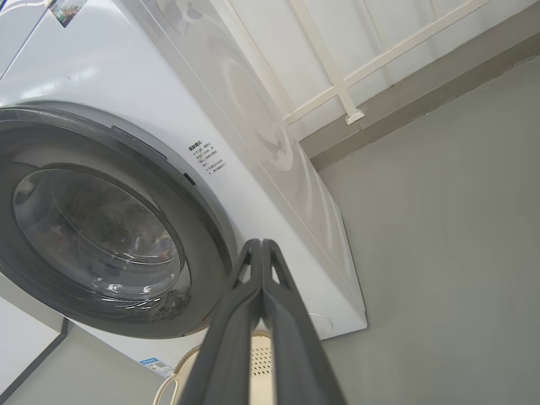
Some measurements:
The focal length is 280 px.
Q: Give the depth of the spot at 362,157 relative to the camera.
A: approximately 105 centimetres
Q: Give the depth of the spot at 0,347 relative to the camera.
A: approximately 125 centimetres
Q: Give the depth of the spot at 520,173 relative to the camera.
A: approximately 61 centimetres
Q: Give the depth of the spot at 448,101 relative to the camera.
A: approximately 99 centimetres
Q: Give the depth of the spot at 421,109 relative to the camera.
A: approximately 101 centimetres
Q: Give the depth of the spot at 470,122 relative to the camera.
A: approximately 84 centimetres
